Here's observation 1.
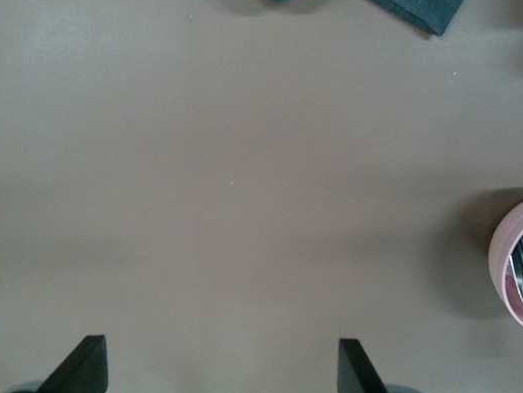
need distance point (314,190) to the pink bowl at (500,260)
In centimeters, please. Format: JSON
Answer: {"answer_cm": 25.0}
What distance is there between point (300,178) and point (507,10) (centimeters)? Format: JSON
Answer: {"answer_cm": 31.7}
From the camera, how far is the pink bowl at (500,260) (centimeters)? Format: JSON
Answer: {"answer_cm": 49.9}
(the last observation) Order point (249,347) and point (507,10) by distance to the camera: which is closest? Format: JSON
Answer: {"answer": "point (507,10)"}
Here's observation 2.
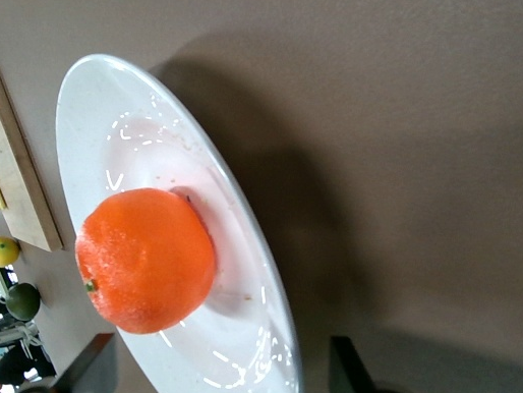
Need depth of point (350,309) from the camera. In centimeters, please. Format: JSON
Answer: {"answer_cm": 15.1}
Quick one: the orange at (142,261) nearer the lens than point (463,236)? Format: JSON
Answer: {"answer": false}
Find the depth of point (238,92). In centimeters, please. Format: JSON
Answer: {"answer_cm": 15.9}
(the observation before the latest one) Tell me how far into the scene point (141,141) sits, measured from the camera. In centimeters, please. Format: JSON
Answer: {"answer_cm": 51.5}
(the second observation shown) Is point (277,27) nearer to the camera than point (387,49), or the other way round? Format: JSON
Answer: {"answer": "point (387,49)"}
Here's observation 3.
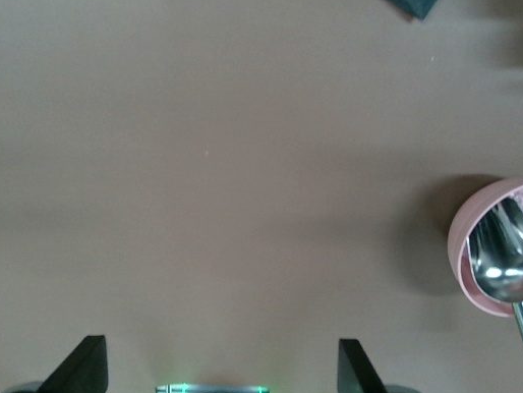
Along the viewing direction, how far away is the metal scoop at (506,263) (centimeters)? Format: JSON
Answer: {"answer_cm": 55.2}
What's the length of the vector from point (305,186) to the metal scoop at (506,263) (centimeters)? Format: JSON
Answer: {"answer_cm": 30.0}
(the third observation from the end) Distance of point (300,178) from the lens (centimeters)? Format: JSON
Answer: {"answer_cm": 53.1}
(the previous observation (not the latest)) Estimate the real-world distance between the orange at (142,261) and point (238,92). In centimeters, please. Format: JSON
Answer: {"answer_cm": 8.3}
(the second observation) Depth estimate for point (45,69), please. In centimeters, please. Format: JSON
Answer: {"answer_cm": 32.0}
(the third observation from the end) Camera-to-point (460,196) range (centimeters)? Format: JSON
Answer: {"answer_cm": 53.9}
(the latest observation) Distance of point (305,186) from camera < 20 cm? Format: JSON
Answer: {"answer": false}
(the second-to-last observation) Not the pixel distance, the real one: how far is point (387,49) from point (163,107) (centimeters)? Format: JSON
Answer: {"answer_cm": 9.6}
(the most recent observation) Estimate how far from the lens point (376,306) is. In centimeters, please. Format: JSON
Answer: {"answer_cm": 63.2}
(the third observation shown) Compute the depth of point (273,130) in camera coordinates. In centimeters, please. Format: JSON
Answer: {"answer_cm": 52.5}
